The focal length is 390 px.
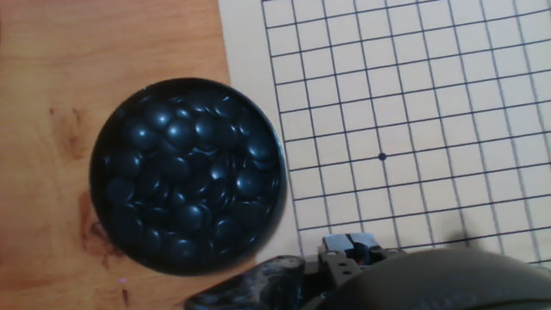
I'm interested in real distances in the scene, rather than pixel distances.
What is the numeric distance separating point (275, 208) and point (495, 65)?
0.198 m

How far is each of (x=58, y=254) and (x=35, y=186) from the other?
5.7 cm

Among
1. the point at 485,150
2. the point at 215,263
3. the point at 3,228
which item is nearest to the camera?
the point at 215,263

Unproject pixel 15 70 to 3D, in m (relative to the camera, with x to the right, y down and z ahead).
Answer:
(-0.218, -0.072, 0.320)

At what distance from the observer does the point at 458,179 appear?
28.8 cm

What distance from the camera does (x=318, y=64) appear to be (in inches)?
11.93

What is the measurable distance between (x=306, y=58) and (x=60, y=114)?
7.93 inches

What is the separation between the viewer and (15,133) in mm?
316

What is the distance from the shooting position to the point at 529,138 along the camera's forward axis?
0.287m

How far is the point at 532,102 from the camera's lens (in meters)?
0.290

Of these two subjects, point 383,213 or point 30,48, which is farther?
point 30,48

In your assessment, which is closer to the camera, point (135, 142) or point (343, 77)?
point (135, 142)

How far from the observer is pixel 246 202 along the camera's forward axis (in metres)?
0.260

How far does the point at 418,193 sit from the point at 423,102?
0.068m

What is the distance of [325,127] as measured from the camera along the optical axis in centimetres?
29.8

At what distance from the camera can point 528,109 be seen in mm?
290

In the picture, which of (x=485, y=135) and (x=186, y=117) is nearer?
(x=186, y=117)

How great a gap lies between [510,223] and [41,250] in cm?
35.5

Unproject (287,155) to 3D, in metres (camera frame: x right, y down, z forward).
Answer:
(0.005, -0.002, 0.299)

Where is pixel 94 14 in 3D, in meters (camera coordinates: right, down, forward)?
(-0.152, -0.117, 0.319)

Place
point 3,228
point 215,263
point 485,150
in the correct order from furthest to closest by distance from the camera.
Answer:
point 3,228
point 485,150
point 215,263

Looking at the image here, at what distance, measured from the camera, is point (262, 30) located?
1.012 ft

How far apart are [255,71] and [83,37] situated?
0.473 ft
